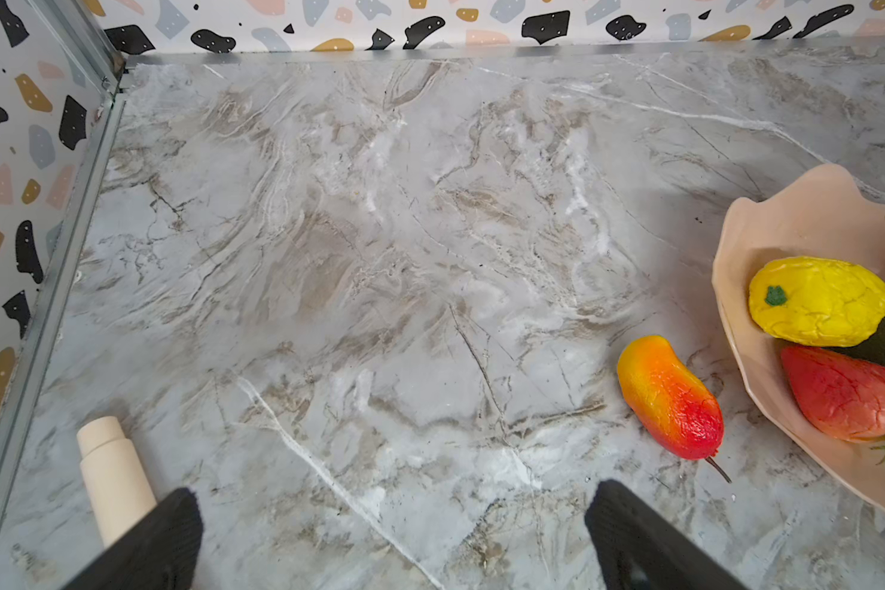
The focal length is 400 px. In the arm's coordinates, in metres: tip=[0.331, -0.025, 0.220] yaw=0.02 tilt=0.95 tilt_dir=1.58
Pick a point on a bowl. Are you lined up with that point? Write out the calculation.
Bowl: pixel (817, 219)
Spot straight below the gripper: (389, 509)
Offset right in the image ≈ 0.355 m
Offset up in the image ≈ 0.193 m
Image right, in the arm's axes = (cos(yaw), sin(yaw)) = (cos(0.02), sin(0.02)) = (1.000, 0.020)
Image up, in the arm's axes = (-sin(yaw), cos(yaw)) = (-0.020, 1.000)
Move = offset right × image right + offset up × image up = 0.355 × (1.000, 0.020) + 0.193 × (-0.020, 1.000) = (0.351, 0.200) m
Goal = tip + move = (0.331, -0.025) + (0.351, 0.200) = (0.682, 0.175) m
Distance to move = √(0.351² + 0.200²) = 0.404 m
Lined up (within 0.02 m)? 0.404 ≥ 0.02, so no
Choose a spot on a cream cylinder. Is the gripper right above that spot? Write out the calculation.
Cream cylinder: pixel (119, 493)
Spot straight below the gripper: (389, 509)
Offset right in the image ≈ -0.173 m
Offset up in the image ≈ 0.011 m
Image right, in the arm's axes = (cos(yaw), sin(yaw)) = (cos(0.02), sin(0.02)) = (1.000, 0.020)
Image up, in the arm's axes = (-sin(yaw), cos(yaw)) = (-0.020, 1.000)
Move = offset right × image right + offset up × image up = -0.173 × (1.000, 0.020) + 0.011 × (-0.020, 1.000) = (-0.173, 0.008) m
Goal = tip + move = (0.331, -0.025) + (-0.173, 0.008) = (0.158, -0.017) m
Distance to move = √((-0.173)² + 0.008²) = 0.173 m
Lined up (within 0.02 m)? 0.173 ≥ 0.02, so no
